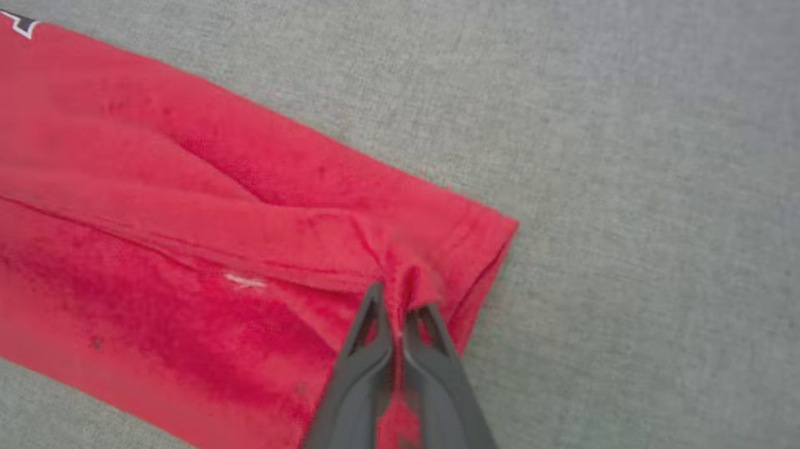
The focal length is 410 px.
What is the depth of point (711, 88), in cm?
16.2
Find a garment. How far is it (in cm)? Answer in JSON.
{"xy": [142, 234], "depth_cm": 16.1}
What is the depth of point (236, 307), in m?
0.158
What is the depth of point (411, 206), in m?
0.158
